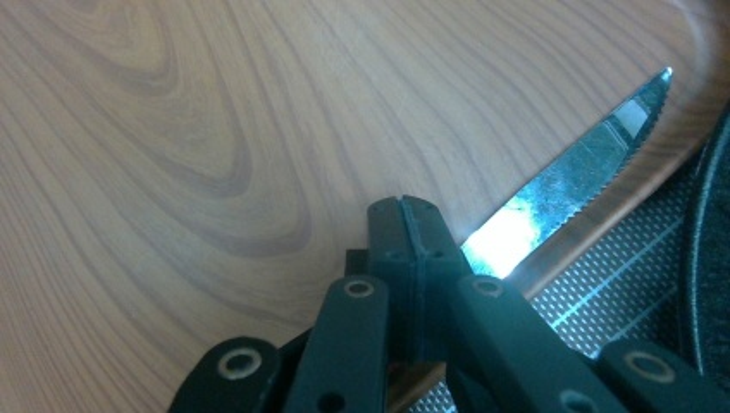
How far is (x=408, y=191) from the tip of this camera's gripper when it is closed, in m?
0.012

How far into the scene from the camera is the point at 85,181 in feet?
0.419

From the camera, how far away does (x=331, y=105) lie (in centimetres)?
12.0

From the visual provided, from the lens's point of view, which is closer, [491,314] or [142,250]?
[491,314]

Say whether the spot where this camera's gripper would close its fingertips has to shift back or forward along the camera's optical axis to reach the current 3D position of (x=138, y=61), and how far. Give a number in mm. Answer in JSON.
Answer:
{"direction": "forward", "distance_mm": 18}

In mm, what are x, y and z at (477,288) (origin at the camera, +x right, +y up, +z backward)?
(21, -16, -70)

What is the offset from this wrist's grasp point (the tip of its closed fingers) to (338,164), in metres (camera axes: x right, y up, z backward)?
(-0.017, 0.020, -0.005)

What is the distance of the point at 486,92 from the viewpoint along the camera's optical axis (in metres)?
0.115

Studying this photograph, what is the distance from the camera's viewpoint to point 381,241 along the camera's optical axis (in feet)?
0.263

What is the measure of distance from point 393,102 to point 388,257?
0.061 m

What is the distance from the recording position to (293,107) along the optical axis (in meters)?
0.121

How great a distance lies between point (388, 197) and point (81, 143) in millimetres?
108

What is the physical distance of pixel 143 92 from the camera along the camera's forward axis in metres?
0.129

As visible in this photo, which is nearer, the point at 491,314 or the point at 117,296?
the point at 491,314

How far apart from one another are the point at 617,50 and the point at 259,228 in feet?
0.399

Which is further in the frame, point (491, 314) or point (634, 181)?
point (634, 181)

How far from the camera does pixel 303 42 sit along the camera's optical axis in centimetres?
12.4

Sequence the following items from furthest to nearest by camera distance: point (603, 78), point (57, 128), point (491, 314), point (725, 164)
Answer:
1. point (57, 128)
2. point (603, 78)
3. point (725, 164)
4. point (491, 314)

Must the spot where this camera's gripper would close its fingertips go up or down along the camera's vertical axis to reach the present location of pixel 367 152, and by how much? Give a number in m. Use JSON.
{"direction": "up", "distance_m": 0.023}

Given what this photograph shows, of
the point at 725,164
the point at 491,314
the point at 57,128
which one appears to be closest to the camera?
the point at 491,314

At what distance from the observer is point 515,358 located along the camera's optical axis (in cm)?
5.3

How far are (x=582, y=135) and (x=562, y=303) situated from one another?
50 mm

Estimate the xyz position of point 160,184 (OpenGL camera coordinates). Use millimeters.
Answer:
(-68, 7, -124)

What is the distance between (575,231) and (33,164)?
0.180m

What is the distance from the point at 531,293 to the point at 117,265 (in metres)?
0.130

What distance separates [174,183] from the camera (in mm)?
123

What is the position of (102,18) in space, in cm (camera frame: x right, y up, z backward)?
(-9.5, 6.8, -13.4)
